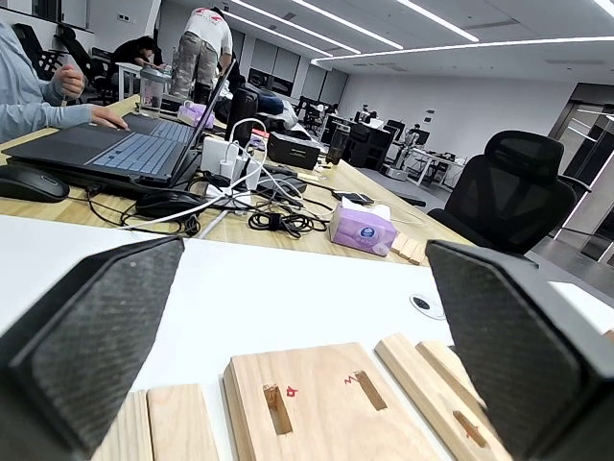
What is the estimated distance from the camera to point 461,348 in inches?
2.93

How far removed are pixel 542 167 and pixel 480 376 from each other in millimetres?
1394

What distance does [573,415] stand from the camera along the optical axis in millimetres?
45

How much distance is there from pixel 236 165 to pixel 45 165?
0.330 meters

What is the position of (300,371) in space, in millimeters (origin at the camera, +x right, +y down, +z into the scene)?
(-5, 120, 262)

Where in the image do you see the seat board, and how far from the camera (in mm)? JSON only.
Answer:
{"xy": [308, 403], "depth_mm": 236}

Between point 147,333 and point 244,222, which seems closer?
point 147,333

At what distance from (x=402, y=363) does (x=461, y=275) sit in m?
0.279

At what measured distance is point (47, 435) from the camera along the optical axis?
0.047 m

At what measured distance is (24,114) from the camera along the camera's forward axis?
0.753 metres

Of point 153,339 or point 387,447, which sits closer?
point 153,339

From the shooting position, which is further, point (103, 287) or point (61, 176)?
point (61, 176)

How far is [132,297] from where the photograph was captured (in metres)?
0.068

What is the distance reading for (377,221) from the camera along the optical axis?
0.617 m

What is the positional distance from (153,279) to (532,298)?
8.7 centimetres

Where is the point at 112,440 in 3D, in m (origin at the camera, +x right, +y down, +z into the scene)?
(-0.118, 0.123, 0.177)

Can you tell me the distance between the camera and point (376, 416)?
0.807 ft

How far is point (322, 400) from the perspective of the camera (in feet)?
0.799
